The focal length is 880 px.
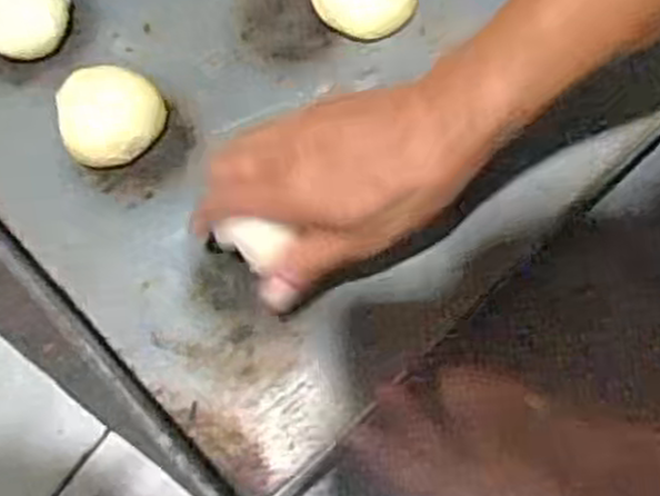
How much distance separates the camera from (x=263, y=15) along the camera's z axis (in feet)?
1.87

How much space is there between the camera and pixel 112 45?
576mm

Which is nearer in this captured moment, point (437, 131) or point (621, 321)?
point (437, 131)

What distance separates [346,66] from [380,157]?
0.517ft

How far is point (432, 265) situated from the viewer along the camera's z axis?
511mm

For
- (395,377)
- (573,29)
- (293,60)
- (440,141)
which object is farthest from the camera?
(293,60)

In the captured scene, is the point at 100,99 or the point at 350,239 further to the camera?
the point at 100,99

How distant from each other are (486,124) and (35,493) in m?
1.07

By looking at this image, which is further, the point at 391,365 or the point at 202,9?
the point at 202,9

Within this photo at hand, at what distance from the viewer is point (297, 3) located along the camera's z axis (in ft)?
1.86

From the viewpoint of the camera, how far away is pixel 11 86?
0.57 meters

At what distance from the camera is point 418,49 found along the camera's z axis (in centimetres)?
55.3

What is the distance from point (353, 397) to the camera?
19.30 inches

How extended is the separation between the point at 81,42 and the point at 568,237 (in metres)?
0.33

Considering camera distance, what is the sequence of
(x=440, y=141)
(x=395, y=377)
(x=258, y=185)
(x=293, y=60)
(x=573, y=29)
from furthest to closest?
(x=293, y=60), (x=395, y=377), (x=258, y=185), (x=440, y=141), (x=573, y=29)

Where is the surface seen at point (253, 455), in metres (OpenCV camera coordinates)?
(-0.040, 0.109, 0.479)

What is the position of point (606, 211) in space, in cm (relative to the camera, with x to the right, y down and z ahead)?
(16.4, -2.1, 51.5)

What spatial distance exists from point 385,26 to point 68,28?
0.672 ft

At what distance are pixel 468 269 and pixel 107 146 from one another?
223 mm

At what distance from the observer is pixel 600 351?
1.625 feet

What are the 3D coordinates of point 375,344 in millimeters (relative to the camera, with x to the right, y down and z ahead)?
(26, 54, 500)

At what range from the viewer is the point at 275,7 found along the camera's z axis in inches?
22.41

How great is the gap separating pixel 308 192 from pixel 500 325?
5.81 inches
